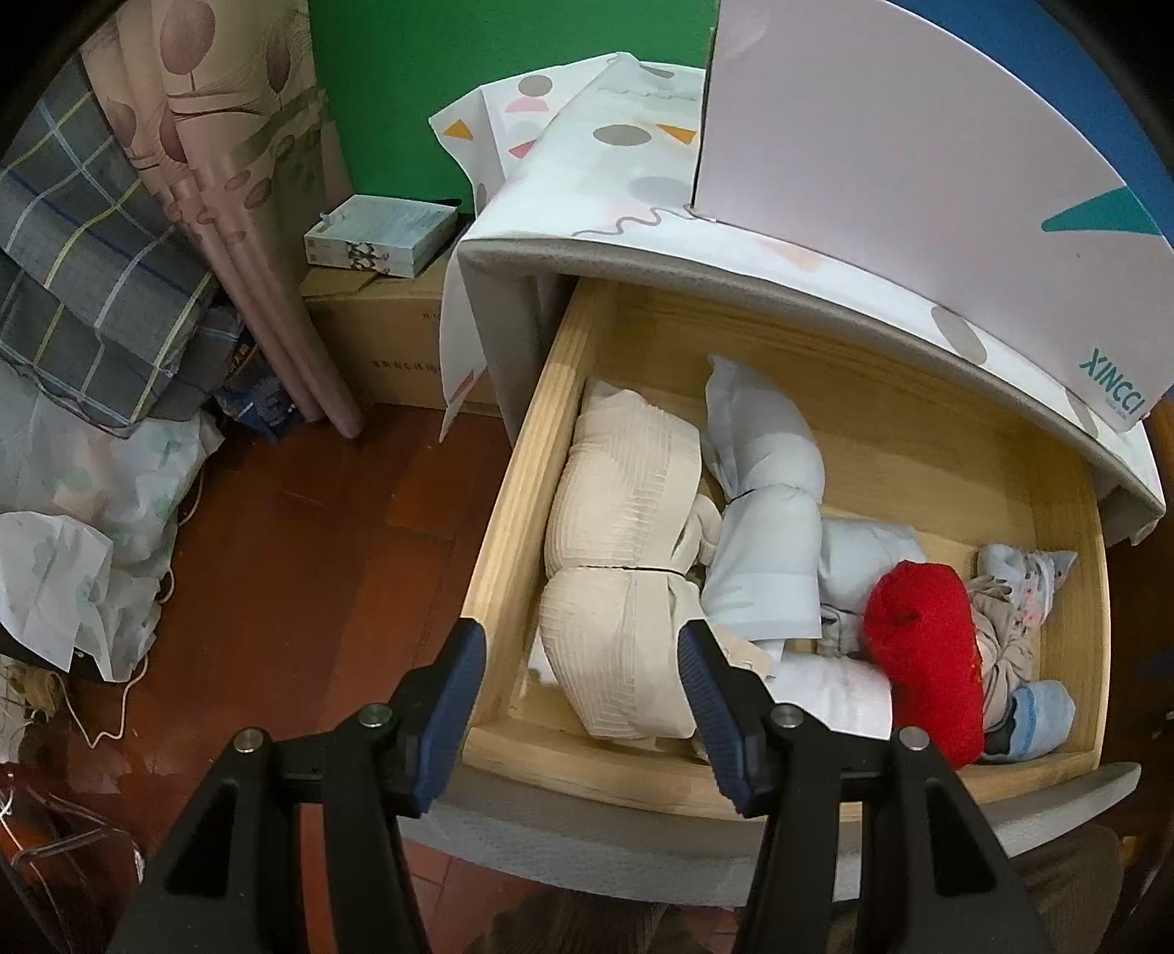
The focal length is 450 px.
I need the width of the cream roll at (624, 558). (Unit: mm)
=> About 61 millimetres.
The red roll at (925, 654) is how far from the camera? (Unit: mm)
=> About 133 millimetres.
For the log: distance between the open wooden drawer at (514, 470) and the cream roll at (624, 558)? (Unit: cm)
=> About 5.5 centimetres.
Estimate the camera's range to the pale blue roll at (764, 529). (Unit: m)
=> About 0.178 metres.
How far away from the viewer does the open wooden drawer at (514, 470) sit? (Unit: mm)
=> About 172 millimetres.
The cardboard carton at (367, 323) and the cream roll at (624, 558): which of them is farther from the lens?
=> The cardboard carton.
